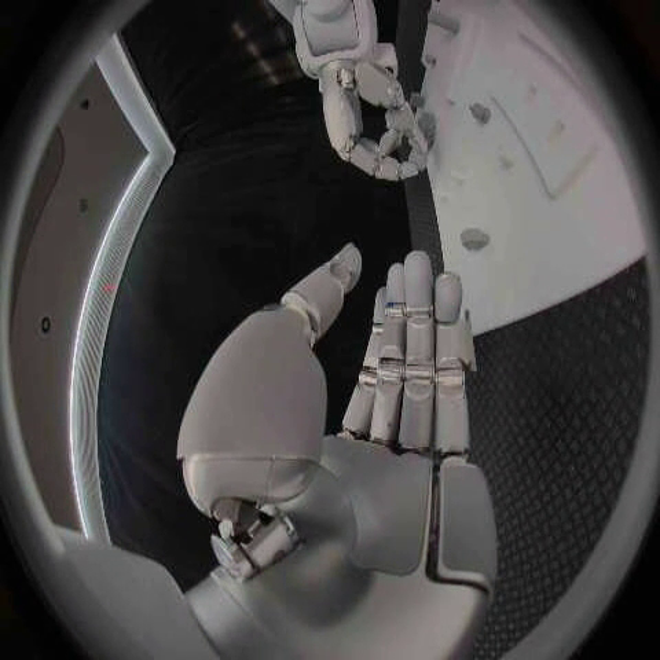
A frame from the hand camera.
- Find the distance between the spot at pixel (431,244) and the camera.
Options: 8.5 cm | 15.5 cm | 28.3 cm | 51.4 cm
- 28.3 cm
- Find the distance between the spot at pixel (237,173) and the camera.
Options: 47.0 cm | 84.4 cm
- 84.4 cm
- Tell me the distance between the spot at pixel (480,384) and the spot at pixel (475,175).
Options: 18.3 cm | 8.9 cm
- 18.3 cm
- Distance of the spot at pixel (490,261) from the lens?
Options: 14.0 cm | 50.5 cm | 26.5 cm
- 14.0 cm
